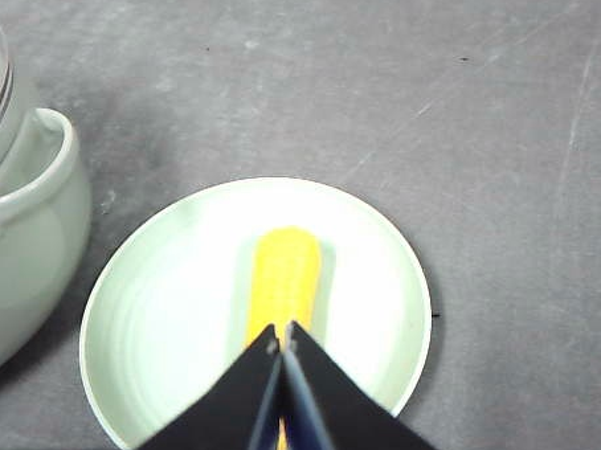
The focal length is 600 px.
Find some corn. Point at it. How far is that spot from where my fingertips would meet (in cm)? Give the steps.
Where the fingertips would meet: at (282, 338), depth ≈ 13.4 cm
Corn: at (286, 270), depth ≈ 33.9 cm
Ahead = object depth - fingertip depth = 33.9 - 13.4 = 20.5 cm
Right of the fingertips ≈ 0.2 cm
Down from the fingertips ≈ 0.1 cm
Total distance = sqrt(ahead^2 + right^2 + down^2) = sqrt(20.5^2 + 0.2^2 + 0.1^2) = 20.5 cm
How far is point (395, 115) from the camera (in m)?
0.465
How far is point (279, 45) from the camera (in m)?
0.540
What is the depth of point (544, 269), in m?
0.366
